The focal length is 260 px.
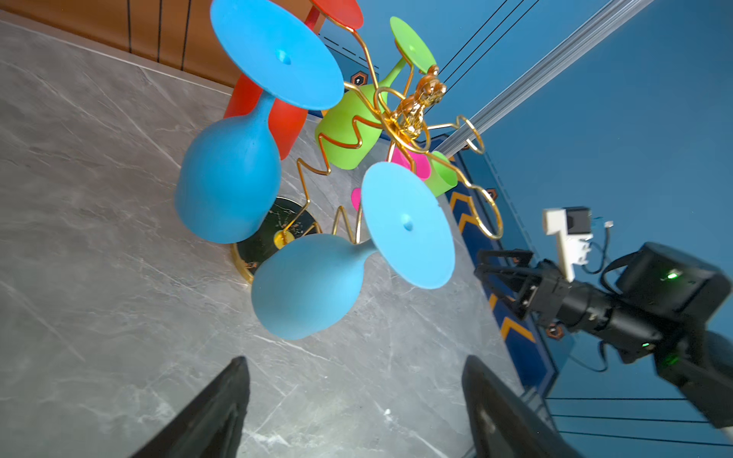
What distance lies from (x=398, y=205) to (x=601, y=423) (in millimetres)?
849

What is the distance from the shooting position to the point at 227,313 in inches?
13.71

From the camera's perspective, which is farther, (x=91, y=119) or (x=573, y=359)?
(x=573, y=359)

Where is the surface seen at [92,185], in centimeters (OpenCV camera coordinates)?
(-32.8, -4.5, 31.8)

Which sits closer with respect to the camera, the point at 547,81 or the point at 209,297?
the point at 209,297

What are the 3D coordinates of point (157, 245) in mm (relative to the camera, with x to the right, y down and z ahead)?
(-259, 25, 332)

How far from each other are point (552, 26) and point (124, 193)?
91.9 cm

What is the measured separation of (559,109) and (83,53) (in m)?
1.00

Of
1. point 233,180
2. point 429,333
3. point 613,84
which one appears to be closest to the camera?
point 233,180

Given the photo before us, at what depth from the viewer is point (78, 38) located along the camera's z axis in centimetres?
38.1

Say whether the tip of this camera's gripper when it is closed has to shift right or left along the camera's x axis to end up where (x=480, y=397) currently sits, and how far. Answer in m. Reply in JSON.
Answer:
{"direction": "right", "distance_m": 0.041}

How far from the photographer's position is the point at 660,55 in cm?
55.8

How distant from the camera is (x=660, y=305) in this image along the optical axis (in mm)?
286

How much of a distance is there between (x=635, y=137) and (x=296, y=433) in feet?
2.86

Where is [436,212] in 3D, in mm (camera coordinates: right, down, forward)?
(53, -8, 174)

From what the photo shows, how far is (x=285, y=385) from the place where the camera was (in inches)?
13.96

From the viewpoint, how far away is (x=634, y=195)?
0.58 metres

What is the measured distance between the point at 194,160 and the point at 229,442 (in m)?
0.18

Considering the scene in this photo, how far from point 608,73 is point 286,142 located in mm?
803

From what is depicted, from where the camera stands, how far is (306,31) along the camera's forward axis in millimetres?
166

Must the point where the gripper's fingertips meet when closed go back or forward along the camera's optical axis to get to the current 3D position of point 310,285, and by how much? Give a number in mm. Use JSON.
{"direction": "forward", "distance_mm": 95}

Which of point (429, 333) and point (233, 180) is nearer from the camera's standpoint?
point (233, 180)

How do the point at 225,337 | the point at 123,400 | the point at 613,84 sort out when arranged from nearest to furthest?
1. the point at 123,400
2. the point at 225,337
3. the point at 613,84

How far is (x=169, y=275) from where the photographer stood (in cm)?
32.8

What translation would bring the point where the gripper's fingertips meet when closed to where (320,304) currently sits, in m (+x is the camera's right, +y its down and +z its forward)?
(-0.027, 0.006, 0.100)

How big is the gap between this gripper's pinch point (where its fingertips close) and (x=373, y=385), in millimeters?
394

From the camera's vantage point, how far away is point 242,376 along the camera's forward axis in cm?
8.4
